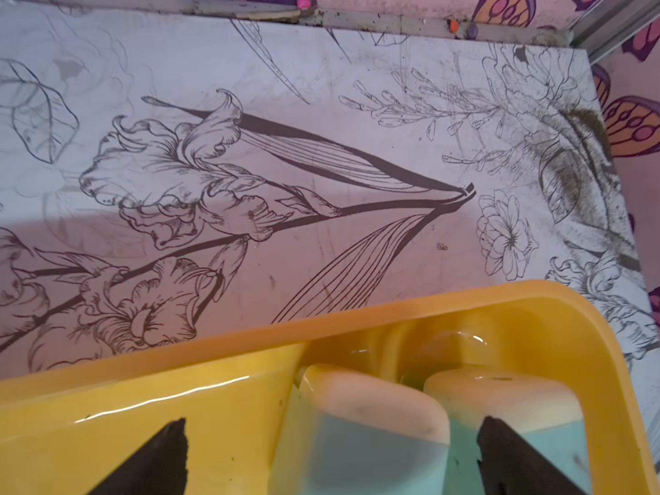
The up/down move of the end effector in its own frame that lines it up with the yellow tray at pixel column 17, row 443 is 1.7 in down.
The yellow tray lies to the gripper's left.
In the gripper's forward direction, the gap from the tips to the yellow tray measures 1.1 in.
